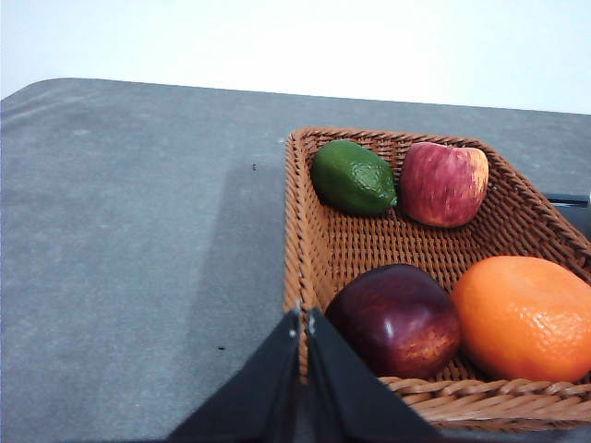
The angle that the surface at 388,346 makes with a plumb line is 37°.
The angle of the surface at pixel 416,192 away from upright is 4°.
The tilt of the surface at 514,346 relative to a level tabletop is 68°.
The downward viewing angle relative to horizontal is 33°.
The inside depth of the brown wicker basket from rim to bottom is 6 cm.
